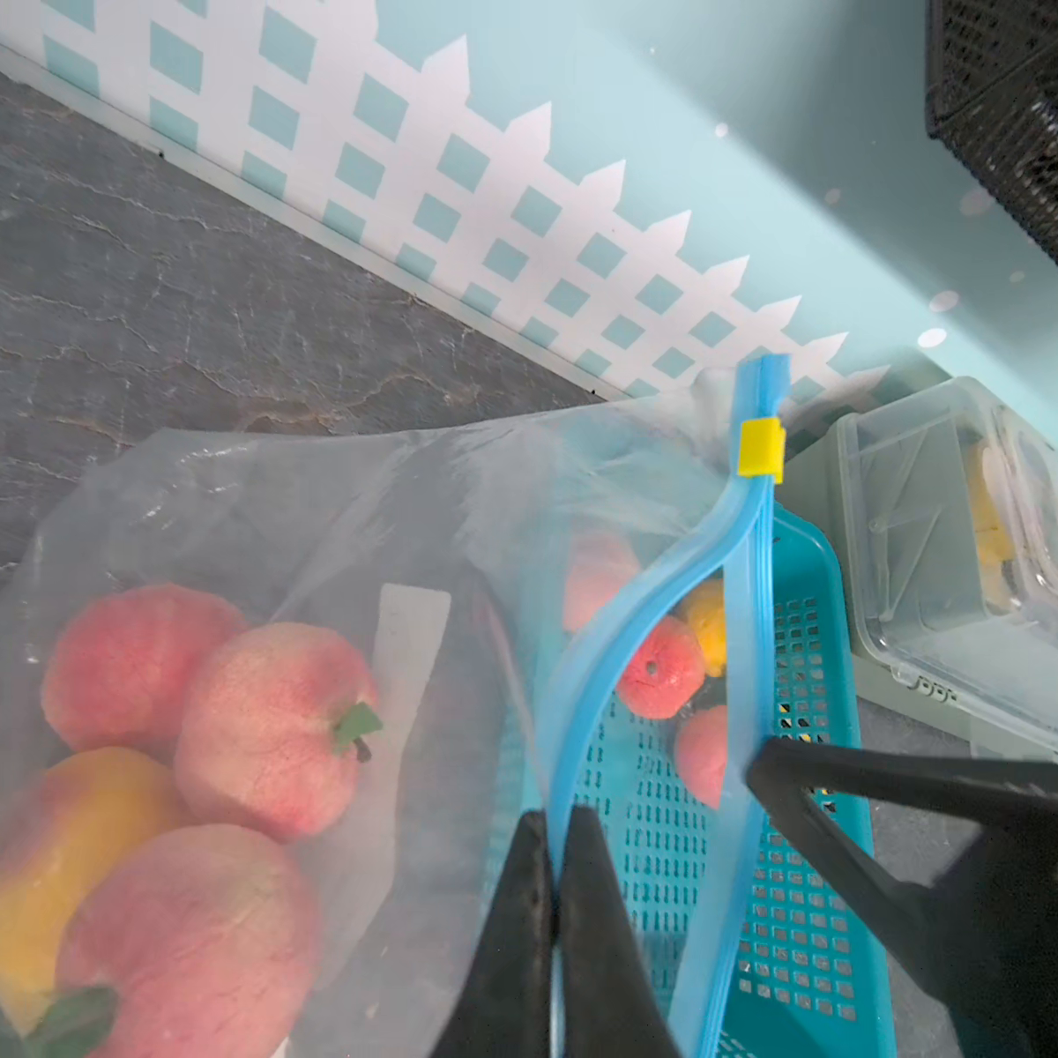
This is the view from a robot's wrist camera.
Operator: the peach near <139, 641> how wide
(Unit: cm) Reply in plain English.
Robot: The width across the peach near <139, 641> works out to 6.0 centimetres.
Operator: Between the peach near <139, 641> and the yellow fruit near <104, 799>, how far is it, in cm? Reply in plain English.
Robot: The distance of the yellow fruit near <104, 799> from the peach near <139, 641> is about 5.8 centimetres.
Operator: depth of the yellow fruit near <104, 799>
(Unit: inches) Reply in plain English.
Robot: The yellow fruit near <104, 799> is at a depth of 8.7 inches.
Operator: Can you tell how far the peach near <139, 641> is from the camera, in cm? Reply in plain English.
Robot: The peach near <139, 641> appears at a camera distance of 25.1 centimetres.
